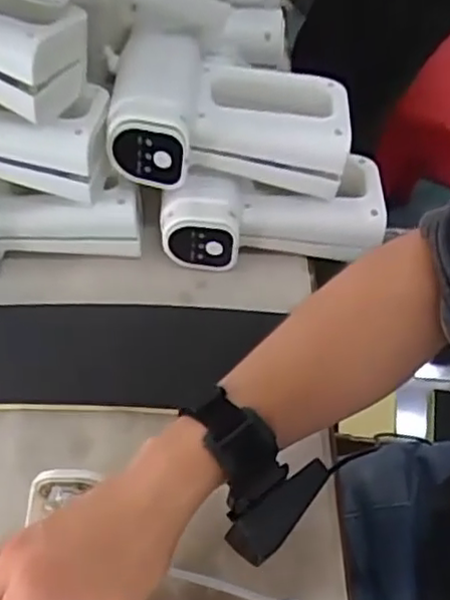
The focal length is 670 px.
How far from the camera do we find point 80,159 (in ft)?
1.74

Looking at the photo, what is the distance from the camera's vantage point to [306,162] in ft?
1.79

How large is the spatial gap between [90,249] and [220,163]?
131mm

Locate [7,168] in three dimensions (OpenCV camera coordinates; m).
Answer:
(-0.166, -0.094, 0.548)

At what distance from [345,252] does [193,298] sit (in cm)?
13.7

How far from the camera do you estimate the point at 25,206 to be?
1.895ft

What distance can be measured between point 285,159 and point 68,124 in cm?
16.3

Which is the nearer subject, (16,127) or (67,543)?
(67,543)

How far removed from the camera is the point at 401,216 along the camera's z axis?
1.71m

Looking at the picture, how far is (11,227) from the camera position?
0.58 m

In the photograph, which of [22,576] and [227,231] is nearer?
[22,576]

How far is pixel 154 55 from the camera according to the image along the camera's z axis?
561mm

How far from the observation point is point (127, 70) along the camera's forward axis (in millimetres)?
554

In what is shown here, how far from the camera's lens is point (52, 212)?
0.57m

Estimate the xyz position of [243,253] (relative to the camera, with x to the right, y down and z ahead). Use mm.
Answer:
(16, -34, 597)

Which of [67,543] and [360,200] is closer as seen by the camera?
[67,543]

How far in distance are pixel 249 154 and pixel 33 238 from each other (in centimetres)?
19.1

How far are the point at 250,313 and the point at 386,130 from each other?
27.70 inches

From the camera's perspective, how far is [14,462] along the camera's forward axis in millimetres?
474

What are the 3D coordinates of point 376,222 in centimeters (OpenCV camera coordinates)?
(12.4, -5.8, 57.2)

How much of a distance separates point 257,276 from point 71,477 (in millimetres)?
248
